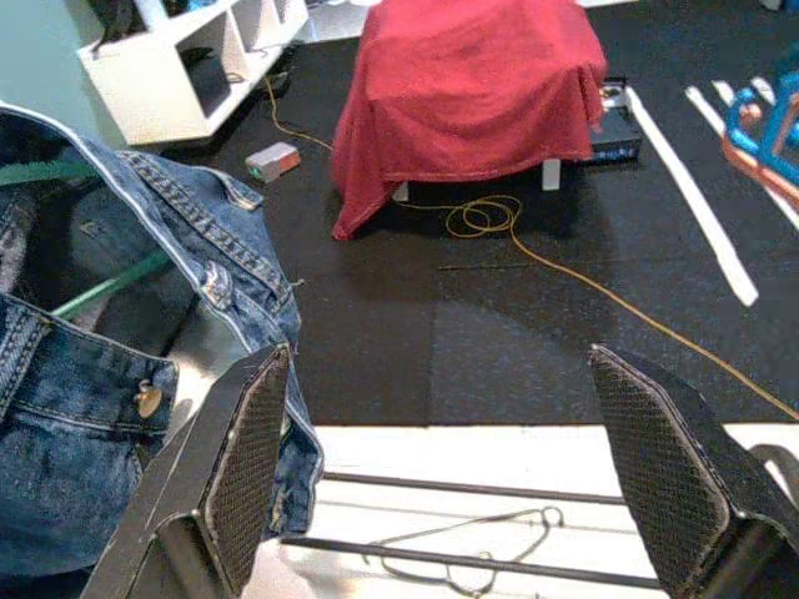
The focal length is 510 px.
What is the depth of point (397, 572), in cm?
82.1
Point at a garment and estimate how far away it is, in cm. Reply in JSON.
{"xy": [470, 90], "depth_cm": 111.5}
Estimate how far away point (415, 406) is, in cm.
102.4
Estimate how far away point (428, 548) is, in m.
0.837
